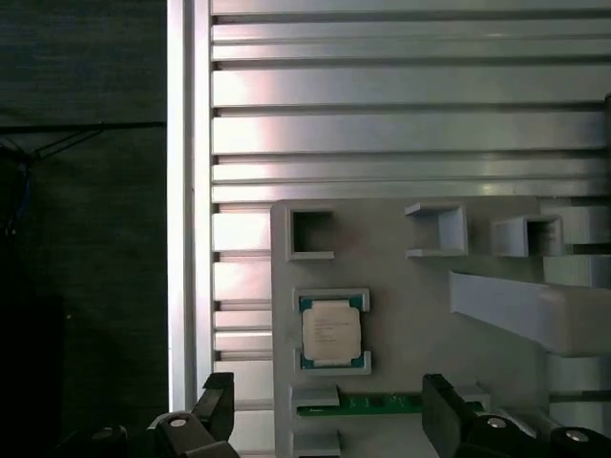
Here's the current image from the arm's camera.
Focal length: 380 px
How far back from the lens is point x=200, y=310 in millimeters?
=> 306
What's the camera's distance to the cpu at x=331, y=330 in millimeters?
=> 283
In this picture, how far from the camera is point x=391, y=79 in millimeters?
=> 314
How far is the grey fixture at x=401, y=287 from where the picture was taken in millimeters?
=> 300
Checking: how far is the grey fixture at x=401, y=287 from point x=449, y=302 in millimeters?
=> 40
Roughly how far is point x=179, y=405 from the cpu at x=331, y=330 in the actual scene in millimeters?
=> 138
